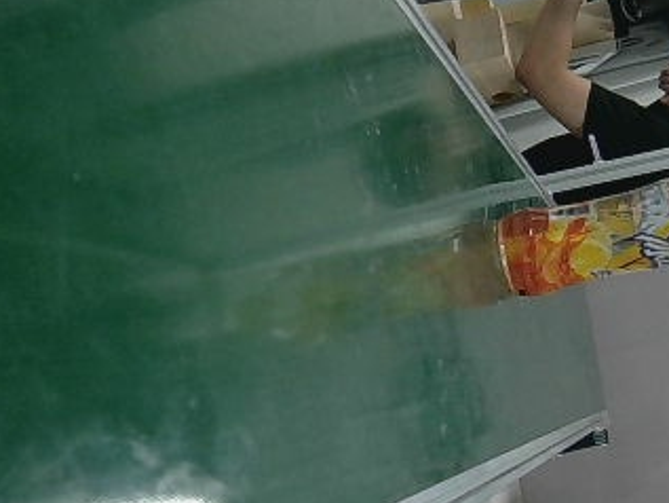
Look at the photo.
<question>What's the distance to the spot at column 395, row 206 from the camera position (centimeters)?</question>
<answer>Roughly 45.2cm.</answer>
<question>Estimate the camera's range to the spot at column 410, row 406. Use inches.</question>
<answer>Roughly 16.0in.</answer>
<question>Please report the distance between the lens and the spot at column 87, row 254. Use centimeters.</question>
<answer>I'd estimate 20.3cm.</answer>
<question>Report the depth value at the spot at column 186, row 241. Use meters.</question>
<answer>Approximately 0.244m.</answer>
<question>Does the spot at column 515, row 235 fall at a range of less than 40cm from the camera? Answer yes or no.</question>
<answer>no</answer>
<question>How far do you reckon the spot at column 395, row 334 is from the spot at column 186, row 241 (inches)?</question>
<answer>My estimate is 7.0in.</answer>
